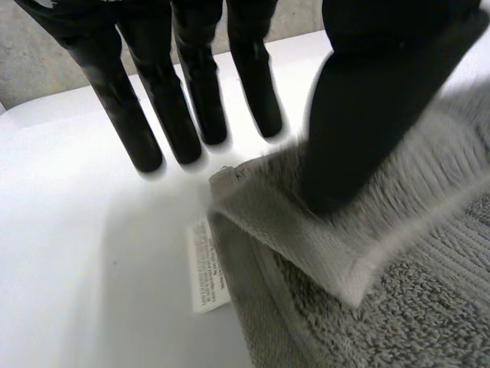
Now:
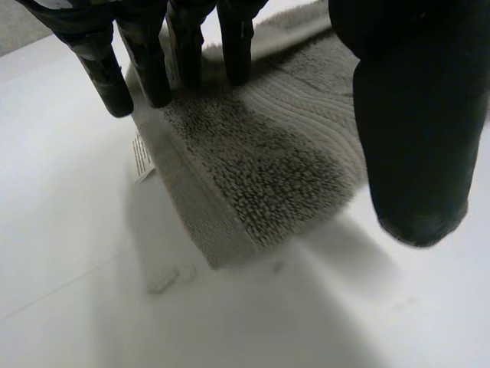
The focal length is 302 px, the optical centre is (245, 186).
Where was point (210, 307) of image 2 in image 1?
out of view
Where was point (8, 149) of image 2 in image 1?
[41, 201]
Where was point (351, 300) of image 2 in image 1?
out of view
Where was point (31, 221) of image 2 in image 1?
[29, 334]
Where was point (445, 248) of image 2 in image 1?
out of view
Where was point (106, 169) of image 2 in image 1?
[151, 272]
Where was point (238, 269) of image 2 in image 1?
out of view
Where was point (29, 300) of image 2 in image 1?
out of view
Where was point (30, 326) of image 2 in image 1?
out of view
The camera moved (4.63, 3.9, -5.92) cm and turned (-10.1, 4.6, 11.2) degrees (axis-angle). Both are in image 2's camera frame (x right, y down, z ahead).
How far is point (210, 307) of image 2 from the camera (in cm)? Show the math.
Same point in image 1: out of view, so can't triangulate
Depth by eye ≈ 13.0 cm
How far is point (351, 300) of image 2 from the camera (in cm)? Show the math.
Same point in image 1: out of view, so can't triangulate
Depth by eye ≈ 11.6 cm
